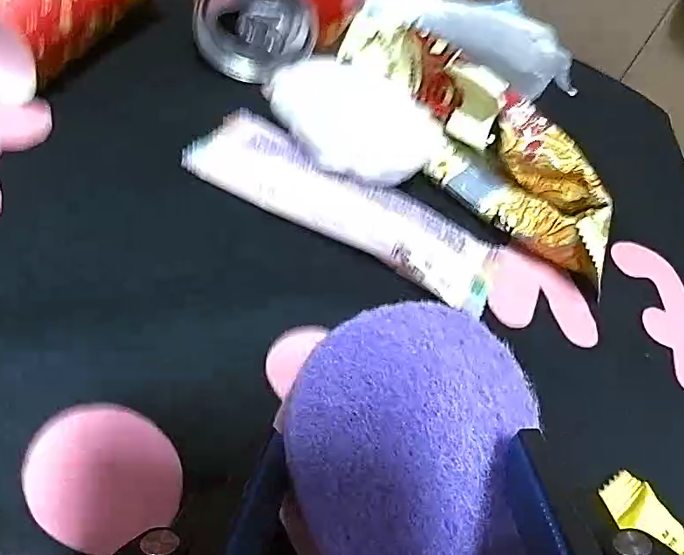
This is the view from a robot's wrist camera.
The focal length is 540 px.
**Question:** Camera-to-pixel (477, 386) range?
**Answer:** 0.114 m

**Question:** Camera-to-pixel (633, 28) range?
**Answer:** 0.298 m

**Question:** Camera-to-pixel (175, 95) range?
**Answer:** 0.211 m

